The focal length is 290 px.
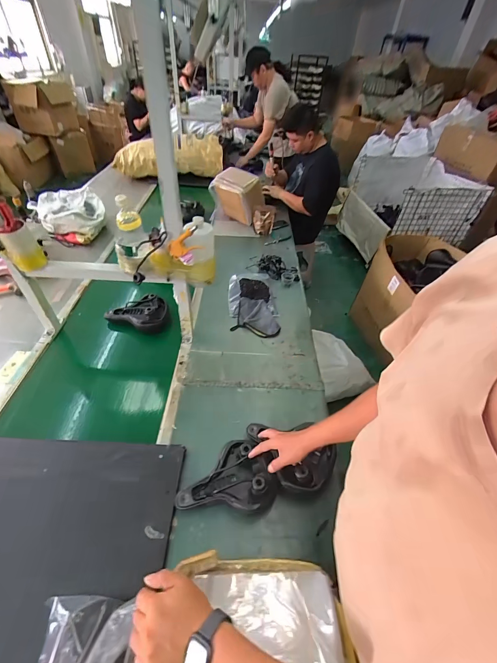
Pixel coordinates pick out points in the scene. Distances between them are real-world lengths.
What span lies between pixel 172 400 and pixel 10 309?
2.665ft

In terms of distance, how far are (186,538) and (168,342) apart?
791mm

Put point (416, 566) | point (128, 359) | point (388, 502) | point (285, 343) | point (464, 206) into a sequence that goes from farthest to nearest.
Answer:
point (464, 206), point (128, 359), point (285, 343), point (388, 502), point (416, 566)

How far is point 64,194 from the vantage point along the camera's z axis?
1614 millimetres

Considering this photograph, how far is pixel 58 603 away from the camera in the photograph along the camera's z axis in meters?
0.53

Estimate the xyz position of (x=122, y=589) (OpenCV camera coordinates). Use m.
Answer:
(-0.261, 0.536, 0.594)

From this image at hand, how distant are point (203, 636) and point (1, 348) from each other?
43.51 inches

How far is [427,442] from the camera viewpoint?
238mm

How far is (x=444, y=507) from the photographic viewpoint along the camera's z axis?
0.21 metres

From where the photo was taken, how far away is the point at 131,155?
216.9 cm

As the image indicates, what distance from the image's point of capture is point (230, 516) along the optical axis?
0.72 m

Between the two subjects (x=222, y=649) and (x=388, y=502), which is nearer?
(x=388, y=502)

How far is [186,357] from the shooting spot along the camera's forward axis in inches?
41.85

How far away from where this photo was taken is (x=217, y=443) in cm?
84.2

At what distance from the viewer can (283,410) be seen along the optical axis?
0.95 meters

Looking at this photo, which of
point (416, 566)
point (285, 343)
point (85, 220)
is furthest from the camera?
point (85, 220)

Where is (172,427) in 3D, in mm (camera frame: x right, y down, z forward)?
(-234, 293, 879)

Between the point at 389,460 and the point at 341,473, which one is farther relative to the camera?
the point at 341,473

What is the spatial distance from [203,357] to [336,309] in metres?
1.56

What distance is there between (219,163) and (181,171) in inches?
12.05

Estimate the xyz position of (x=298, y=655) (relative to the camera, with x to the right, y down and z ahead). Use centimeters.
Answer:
(9.5, 61.1, 53.9)

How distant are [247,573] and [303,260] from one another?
2.41m

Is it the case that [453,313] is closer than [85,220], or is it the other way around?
[453,313]
